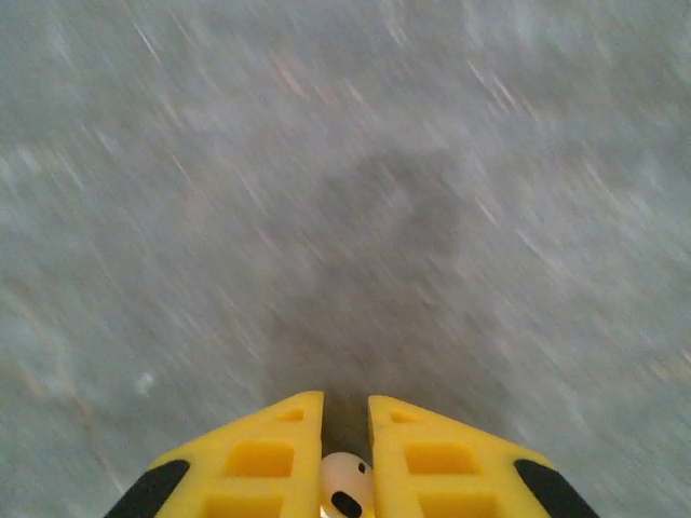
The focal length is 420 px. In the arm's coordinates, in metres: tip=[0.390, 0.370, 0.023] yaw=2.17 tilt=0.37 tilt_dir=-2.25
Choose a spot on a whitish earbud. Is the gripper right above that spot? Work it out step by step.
Whitish earbud: at (346, 488)
Going straight down, the gripper lands at: (352, 411)
Gap right in the picture ≈ 0.000 m
Gap up in the picture ≈ -0.009 m
Picture right, in the arm's axes = (cos(yaw), sin(yaw)) = (cos(2.17), sin(2.17)) = (-0.564, 0.826)
Picture up, in the arm's axes = (-sin(yaw), cos(yaw)) = (-0.826, -0.564)
Move = gap right · picture right + gap up · picture up = 0.000 · (-0.564, 0.826) + (-0.009) · (-0.826, -0.564) = (0.007, 0.005) m
Target = tip + move = (0.390, 0.370) + (0.007, 0.005) = (0.397, 0.375) m
Length of the move = √(0.007² + 0.005²) = 0.009 m
Lined up (within 0.02 m)? 0.009 < 0.02, so yes
